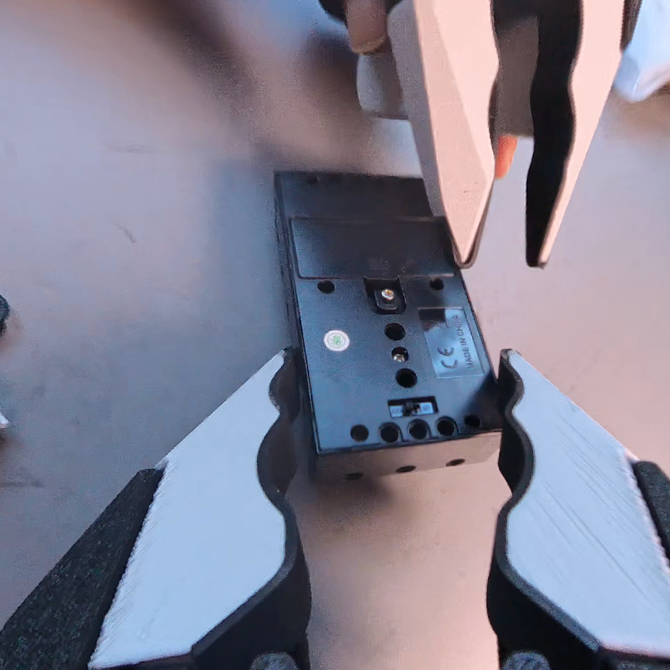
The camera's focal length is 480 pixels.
Q1. Which of the surface at (245, 53) and the surface at (409, 602) is at the front, depth-wise?
[A] the surface at (245, 53)
[B] the surface at (409, 602)
A1. B

Q2. how far is it the surface at (409, 602) to the surface at (234, 317)
[A] 113 mm
[B] 178 mm
A2. A

Q3. Compute the norm of the vector from the surface at (302, 535) to the surface at (245, 53).
[A] 331 mm
[B] 198 mm
A3. B

Q4. In terms of depth, which comes first from the camera: the surface at (234, 317) or the surface at (67, 543)?
[A] the surface at (67, 543)
[B] the surface at (234, 317)
A4. A

Q5. If you stretched a string from the surface at (223, 293) straight to the surface at (498, 153), how long would it be?
[A] 183 mm
[B] 119 mm
A5. B

Q6. Tell me: the surface at (223, 293) or the surface at (302, 535), which is nearer the camera?
[A] the surface at (302, 535)
[B] the surface at (223, 293)
A6. A

